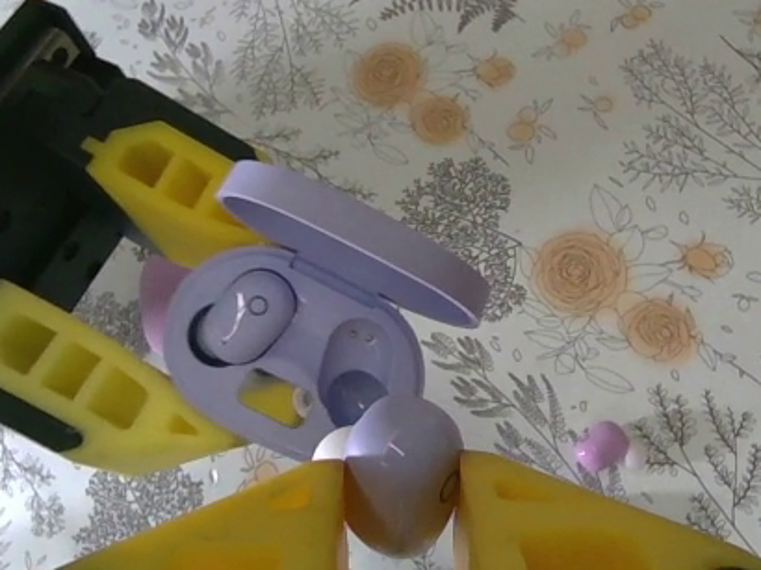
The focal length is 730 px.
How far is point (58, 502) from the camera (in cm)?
33.3
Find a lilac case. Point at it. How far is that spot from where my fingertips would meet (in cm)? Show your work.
Where the fingertips would meet: at (400, 492), depth ≈ 9.3 cm
Lilac case: at (375, 273), depth ≈ 14.5 cm
Ahead = object depth - fingertip depth = 14.5 - 9.3 = 5.2 cm
Right of the fingertips ≈ -0.4 cm
Down from the fingertips ≈ -2.4 cm
Distance = sqrt(ahead^2 + right^2 + down^2) = sqrt(5.2^2 + (-0.4)^2 + (-2.4)^2) = 5.7 cm
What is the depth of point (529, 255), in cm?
33.6
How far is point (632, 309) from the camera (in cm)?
31.7
